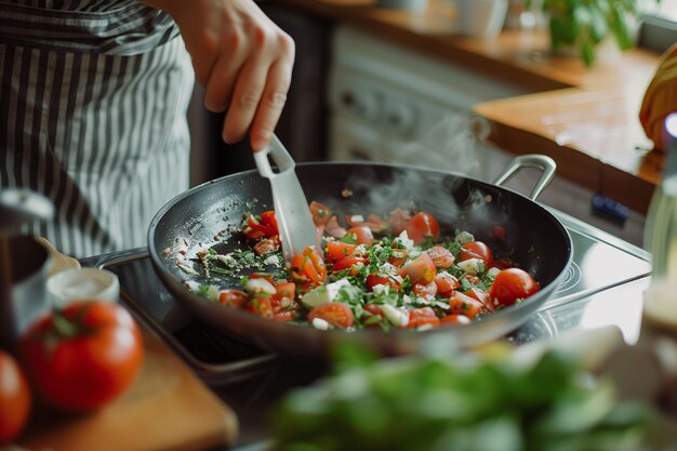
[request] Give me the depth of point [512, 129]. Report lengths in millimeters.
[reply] Approximately 1363mm.
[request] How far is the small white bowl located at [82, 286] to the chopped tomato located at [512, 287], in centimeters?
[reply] Approximately 31.5cm.
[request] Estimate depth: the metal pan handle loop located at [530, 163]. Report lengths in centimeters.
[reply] It's 112.6cm away.
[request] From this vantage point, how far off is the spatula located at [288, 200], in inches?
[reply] I'd say 41.1in.
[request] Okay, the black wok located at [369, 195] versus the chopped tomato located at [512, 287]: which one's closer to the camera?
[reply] the chopped tomato
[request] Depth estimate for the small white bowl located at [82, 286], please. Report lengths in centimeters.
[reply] About 93.6cm from the camera.
